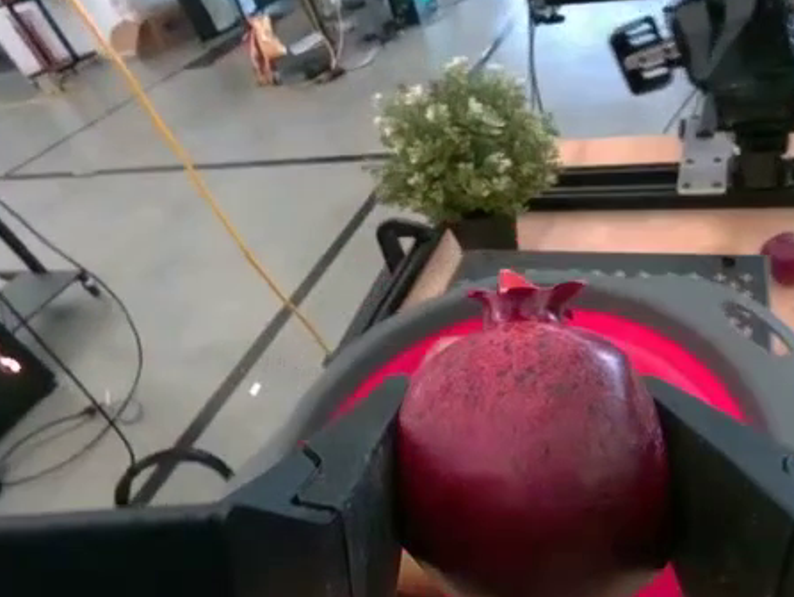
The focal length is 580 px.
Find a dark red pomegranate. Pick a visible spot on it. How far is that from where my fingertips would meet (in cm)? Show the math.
Where the fingertips would meet: pixel (526, 398), depth: about 11.0 cm
Dark red pomegranate: pixel (531, 442), depth: about 7.8 cm
Ahead = object depth - fingertip depth = 7.8 - 11.0 = -3.2 cm
Right of the fingertips: about -0.2 cm
Down from the fingertips: about 0.1 cm
Distance = sqrt(ahead^2 + right^2 + down^2) = sqrt((-3.2)^2 + (-0.2)^2 + 0.1^2) = 3.2 cm
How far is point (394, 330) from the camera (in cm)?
28.4
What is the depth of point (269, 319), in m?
2.354
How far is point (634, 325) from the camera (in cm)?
26.6
